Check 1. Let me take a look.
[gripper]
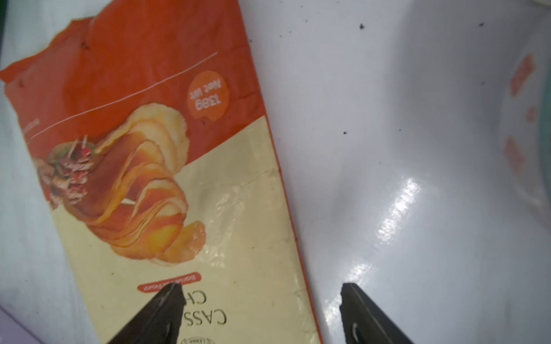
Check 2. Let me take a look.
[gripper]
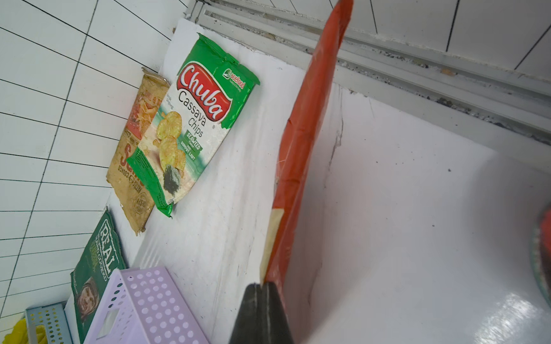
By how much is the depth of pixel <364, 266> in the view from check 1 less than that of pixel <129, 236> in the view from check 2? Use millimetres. 338
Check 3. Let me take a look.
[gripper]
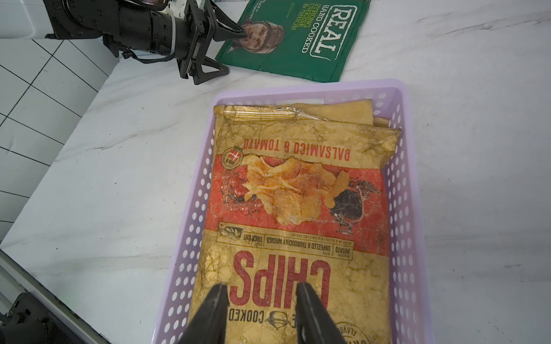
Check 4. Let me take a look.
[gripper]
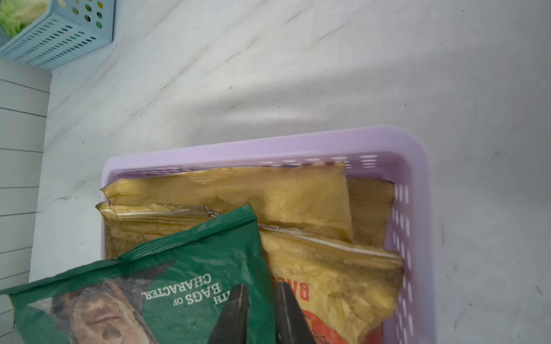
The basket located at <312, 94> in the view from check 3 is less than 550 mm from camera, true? Yes
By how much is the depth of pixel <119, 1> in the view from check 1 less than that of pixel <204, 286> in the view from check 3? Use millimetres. 108
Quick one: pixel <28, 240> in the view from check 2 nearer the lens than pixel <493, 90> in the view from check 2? No
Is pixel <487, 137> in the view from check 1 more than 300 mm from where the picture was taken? No
